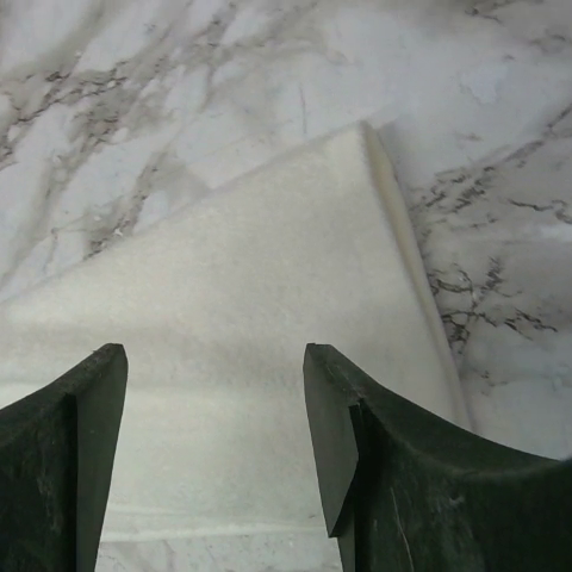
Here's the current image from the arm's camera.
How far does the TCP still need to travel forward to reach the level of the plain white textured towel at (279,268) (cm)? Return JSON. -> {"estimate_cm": 6.4}
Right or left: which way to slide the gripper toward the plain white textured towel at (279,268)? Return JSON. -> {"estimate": "right"}
